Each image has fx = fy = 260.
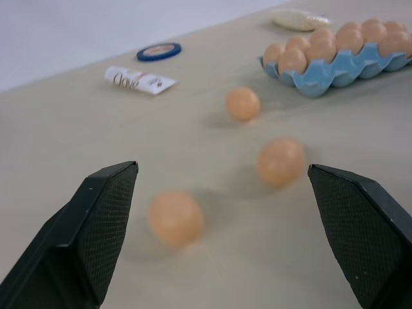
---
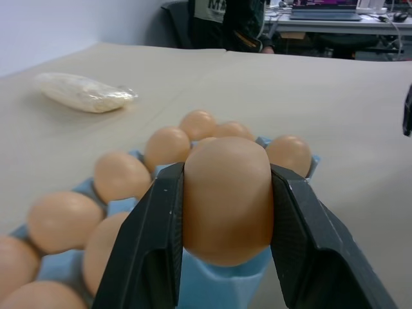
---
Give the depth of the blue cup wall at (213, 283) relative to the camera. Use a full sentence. Relative to the camera, the blue cup wall at (213, 283) sits at a depth of 12.0 cm.
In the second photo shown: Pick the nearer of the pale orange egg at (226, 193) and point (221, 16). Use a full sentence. Of the pale orange egg at (226, 193) and point (221, 16), the one in front from the camera's view is the pale orange egg at (226, 193).
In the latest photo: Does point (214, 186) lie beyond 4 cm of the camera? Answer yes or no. Yes
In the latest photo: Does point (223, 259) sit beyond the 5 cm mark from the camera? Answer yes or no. Yes
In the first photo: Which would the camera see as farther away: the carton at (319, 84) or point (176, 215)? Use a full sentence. Of the carton at (319, 84) and point (176, 215), the more distant from the viewpoint is the carton at (319, 84).
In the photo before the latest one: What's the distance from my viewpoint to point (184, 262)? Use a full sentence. The photo places point (184, 262) at a depth of 17.5 cm.
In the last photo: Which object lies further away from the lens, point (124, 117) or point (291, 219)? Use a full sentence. Between point (124, 117) and point (291, 219), the more distant from the lens is point (124, 117).
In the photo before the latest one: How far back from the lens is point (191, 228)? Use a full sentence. The camera sees point (191, 228) at a depth of 18.8 cm.
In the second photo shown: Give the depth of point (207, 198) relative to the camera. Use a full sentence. Judging by eye, point (207, 198) is 8.6 cm from the camera.
